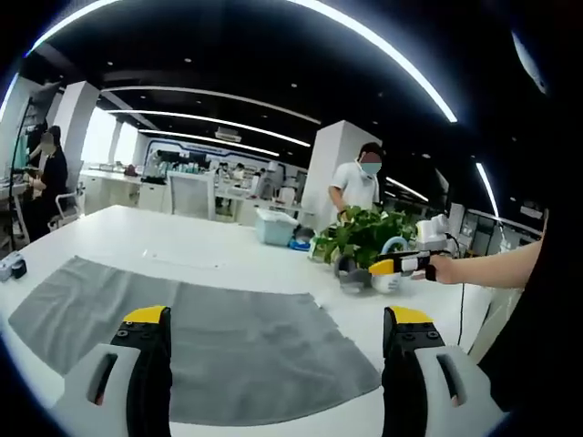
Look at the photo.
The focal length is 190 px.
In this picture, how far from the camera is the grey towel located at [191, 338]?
25.2 centimeters
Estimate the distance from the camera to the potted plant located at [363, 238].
65.1 centimeters
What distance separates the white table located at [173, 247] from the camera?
59.6 centimeters
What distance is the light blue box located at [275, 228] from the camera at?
91.1 centimeters
